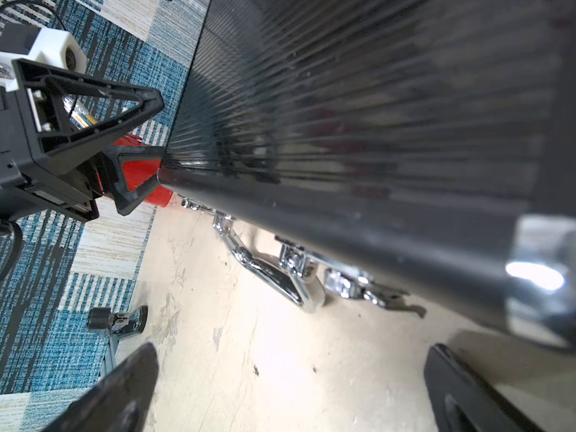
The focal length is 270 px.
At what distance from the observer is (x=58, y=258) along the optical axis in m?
0.54

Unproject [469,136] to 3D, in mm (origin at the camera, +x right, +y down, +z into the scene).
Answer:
(34, -14, 51)

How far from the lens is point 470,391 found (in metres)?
0.08

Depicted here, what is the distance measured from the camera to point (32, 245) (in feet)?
1.69

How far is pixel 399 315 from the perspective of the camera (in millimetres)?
118

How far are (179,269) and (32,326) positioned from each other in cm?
40.3

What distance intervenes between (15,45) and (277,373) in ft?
0.96

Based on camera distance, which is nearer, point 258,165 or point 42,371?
point 258,165

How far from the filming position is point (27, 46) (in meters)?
0.21

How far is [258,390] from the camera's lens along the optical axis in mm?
177

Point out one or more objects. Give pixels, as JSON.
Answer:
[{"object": "chrome latches", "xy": [355, 282]}]

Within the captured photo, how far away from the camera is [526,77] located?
0.150ft

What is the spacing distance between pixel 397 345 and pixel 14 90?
0.808 feet

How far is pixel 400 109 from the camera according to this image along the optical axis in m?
0.07

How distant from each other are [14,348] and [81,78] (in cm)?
57.9

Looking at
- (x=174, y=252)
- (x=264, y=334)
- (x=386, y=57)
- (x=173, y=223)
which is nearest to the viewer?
(x=386, y=57)

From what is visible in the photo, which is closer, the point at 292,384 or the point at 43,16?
the point at 292,384

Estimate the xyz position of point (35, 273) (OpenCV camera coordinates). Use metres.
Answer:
(-0.467, 0.099, 0.523)
